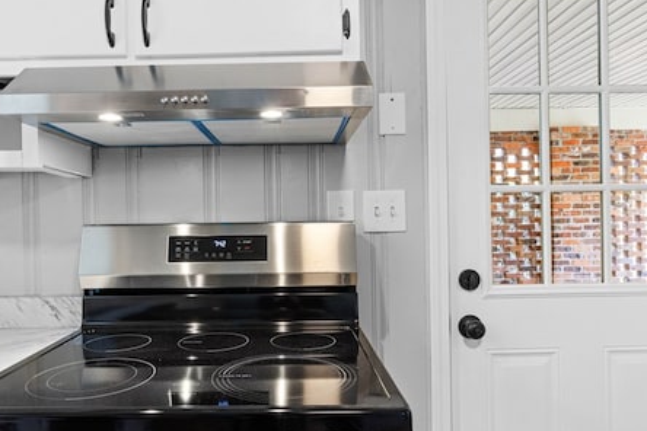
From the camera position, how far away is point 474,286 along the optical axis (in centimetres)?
174

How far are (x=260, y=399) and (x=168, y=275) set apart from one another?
25.9 inches

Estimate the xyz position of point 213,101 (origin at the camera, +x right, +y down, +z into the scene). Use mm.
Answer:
(-233, -241, 1206)

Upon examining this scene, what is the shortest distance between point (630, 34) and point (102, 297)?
1744 mm

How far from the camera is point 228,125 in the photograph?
1.42 metres

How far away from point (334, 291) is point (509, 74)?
2.77 ft

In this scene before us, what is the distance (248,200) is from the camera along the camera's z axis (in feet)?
5.67

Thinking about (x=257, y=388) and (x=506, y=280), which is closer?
(x=257, y=388)

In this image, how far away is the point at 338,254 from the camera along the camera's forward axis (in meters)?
1.58

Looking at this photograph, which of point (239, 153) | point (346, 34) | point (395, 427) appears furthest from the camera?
point (239, 153)

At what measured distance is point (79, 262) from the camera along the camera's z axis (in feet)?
5.28

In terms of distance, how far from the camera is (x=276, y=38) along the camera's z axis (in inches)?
53.1

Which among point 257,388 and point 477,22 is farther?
point 477,22

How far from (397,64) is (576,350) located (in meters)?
1.00

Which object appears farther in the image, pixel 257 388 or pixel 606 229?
pixel 606 229

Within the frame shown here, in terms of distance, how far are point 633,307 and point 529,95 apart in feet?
2.33

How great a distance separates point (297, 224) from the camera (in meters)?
1.58

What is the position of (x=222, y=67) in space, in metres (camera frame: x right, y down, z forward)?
(-0.23, -0.34, 1.31)

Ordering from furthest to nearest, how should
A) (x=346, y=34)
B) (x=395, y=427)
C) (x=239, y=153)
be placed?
(x=239, y=153), (x=346, y=34), (x=395, y=427)

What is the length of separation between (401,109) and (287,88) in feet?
1.96

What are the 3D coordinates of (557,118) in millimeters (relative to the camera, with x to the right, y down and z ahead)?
(702, -291, 1803)

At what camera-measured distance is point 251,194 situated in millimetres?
1729

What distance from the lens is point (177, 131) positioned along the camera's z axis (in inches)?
58.2
